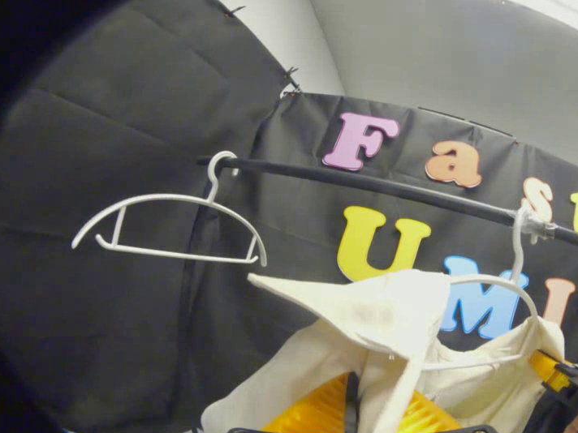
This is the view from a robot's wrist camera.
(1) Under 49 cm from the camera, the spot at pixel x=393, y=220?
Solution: Nope.
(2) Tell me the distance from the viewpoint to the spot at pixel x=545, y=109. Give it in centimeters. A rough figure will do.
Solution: 122 cm.
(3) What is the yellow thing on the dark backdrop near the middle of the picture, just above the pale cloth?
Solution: It is a yellow letter U.
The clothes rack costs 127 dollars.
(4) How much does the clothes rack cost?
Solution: The clothes rack costs 127 dollars.
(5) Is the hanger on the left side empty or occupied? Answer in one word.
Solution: Empty
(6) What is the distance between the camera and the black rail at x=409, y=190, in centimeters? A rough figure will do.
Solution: 28 cm.
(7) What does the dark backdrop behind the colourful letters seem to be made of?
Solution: Black fabric or sheeting
